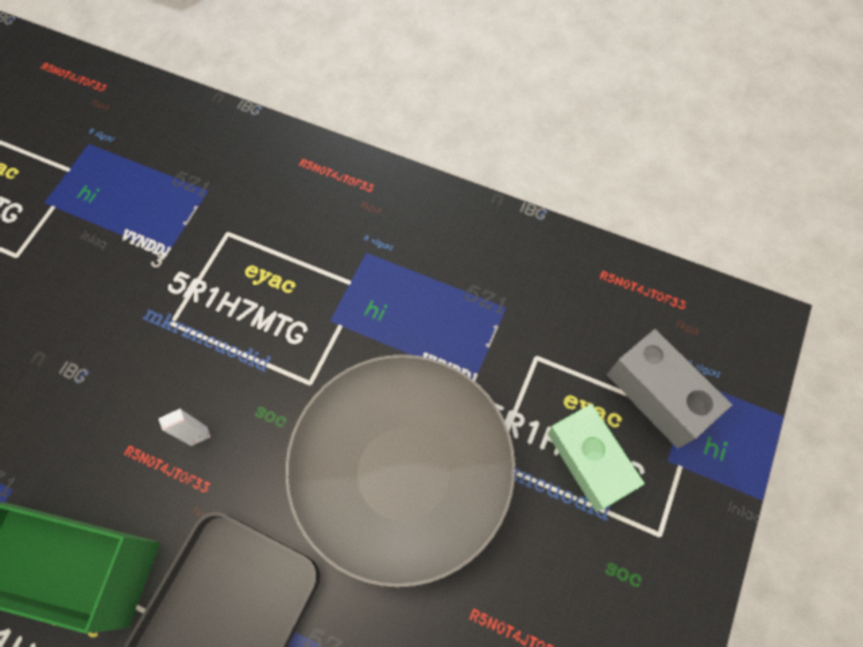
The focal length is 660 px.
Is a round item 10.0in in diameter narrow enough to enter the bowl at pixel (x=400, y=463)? No.
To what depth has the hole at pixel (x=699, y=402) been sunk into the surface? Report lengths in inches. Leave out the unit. 0.6
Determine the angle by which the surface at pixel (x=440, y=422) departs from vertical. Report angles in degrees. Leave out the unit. 66
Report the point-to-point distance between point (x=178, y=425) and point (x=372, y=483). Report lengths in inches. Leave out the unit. 5.7
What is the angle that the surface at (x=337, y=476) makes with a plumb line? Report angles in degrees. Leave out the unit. 65
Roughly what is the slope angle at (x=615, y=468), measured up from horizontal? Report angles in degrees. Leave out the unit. 0
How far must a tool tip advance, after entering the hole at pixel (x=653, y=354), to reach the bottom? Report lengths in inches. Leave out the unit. 0.2
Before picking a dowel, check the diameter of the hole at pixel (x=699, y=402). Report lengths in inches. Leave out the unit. 0.8
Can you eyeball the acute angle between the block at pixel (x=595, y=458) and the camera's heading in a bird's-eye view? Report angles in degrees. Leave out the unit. 27
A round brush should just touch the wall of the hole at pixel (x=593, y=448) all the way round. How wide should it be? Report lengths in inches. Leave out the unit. 0.7
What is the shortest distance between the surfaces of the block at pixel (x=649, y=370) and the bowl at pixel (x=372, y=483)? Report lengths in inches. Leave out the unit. 3.9
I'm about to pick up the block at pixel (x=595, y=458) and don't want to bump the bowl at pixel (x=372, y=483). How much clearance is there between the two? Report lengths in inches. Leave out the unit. 1.5
